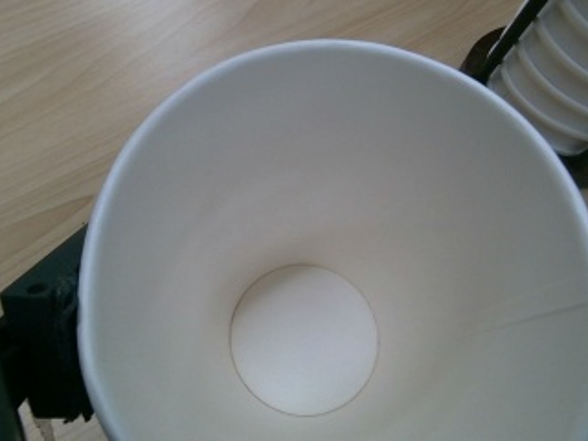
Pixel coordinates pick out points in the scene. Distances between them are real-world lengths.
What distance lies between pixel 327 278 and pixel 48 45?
199mm

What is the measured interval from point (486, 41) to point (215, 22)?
0.521 ft

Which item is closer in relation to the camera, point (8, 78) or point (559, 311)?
point (559, 311)

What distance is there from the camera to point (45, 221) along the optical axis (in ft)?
0.576

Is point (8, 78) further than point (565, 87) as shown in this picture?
Yes

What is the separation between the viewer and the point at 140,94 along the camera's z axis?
0.209 meters

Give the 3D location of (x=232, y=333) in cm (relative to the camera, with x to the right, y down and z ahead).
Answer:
(-2.4, 4.4, 15.4)

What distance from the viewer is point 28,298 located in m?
0.060

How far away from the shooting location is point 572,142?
18.8 cm

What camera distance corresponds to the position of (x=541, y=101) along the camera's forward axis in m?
0.183

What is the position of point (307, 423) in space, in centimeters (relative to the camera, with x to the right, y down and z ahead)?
(0.5, 6.8, 13.3)

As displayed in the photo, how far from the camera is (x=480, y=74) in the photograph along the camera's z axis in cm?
21.1

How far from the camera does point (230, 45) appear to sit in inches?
9.01

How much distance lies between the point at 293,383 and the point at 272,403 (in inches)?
0.40

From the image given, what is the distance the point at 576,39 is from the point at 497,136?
0.123 meters

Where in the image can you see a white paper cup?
[337, 267]

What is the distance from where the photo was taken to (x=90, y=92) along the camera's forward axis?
0.677 feet
